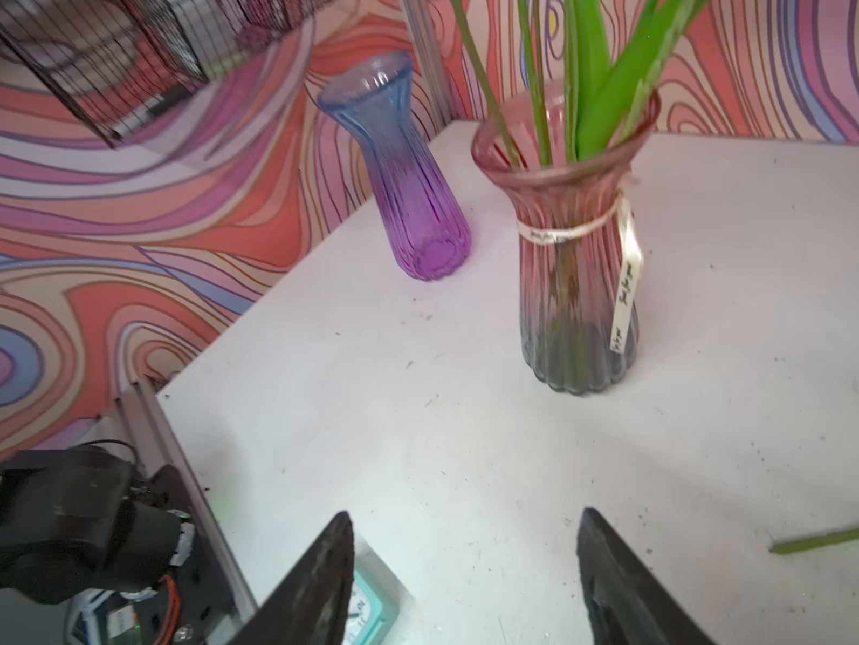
How much more forward travel do the fingers need to be level with the stem at <788, 547>, in cm?
Answer: Projected onto the approach axis, the distance from the fingertips to the stem at <788, 547> comes to 8.1cm.
How much more forward travel do the fingers need to be level with the red vase at <561, 196>, in cm?
Answer: Projected onto the approach axis, the distance from the fingertips to the red vase at <561, 196> comes to 13.7cm.
How much more forward travel do the fingers need to be level with the purple vase at <367, 97>, in cm?
Answer: Projected onto the approach axis, the distance from the fingertips to the purple vase at <367, 97> comes to 31.0cm.
Is the stem at <788, 547> located at the right of the gripper, in this picture?
Answer: Yep.
